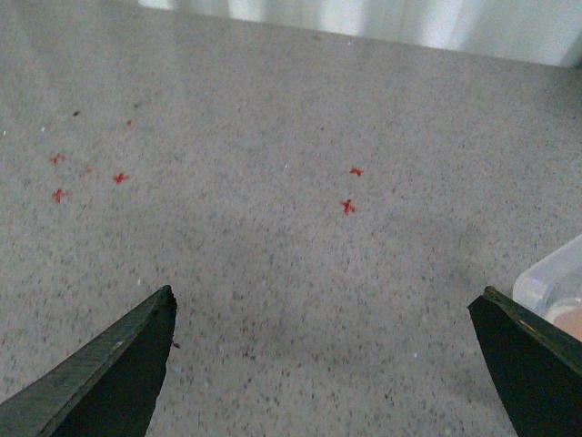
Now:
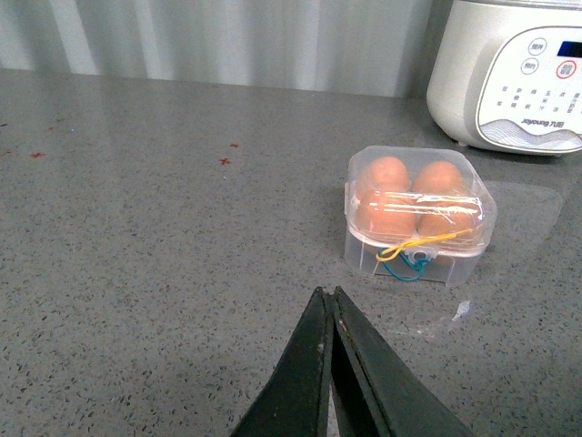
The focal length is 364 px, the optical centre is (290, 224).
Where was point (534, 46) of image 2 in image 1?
out of view
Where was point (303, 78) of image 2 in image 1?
[434, 32]
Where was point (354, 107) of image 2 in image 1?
[502, 89]
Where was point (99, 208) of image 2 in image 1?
[204, 295]
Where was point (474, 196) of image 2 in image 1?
out of view
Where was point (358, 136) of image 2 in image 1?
[517, 156]
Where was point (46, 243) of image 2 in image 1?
hidden
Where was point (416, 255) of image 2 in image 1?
out of view
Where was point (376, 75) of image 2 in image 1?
[541, 33]
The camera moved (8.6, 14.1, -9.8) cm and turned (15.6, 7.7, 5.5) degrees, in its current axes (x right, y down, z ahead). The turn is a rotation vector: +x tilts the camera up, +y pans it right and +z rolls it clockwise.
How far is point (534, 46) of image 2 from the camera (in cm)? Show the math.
Same point in image 1: out of view, so can't triangulate
Depth by eye ~ 38.4 cm
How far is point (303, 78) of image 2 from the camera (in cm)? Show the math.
Same point in image 1: (434, 32)
Lens distortion: small
With the camera's turn undone = (434, 32) rotated by (-15.6, -7.7, -5.5) degrees = (357, 141)
Disparity in y = 141 - 78 = 63 px
Pixels from centre = 141 - 224 = -83 px
Depth = (focal length * move down - pixels from centre * move ahead) / disparity = (364 * 14.1 - (-83) * (-9.8)) / 63 = (5132.4 - 813.4) / 63 = 4319 / 63 = 68.6 cm
